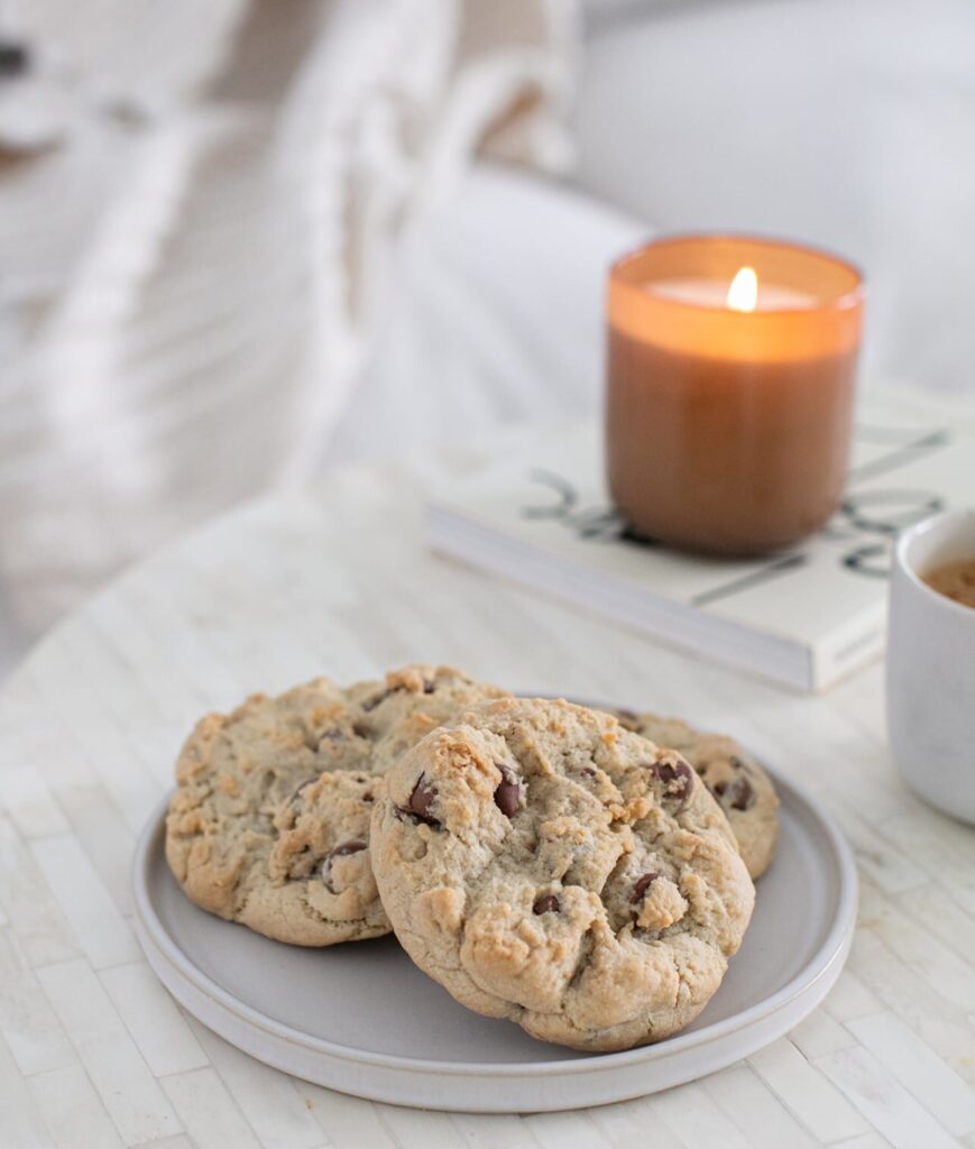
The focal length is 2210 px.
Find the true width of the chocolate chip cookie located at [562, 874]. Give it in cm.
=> 9.3
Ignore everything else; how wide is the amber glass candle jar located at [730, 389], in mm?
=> 84
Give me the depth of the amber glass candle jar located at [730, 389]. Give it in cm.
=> 74.0
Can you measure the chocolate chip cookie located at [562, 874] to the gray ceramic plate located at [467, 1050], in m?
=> 0.048
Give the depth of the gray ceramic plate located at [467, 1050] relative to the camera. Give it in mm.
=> 528
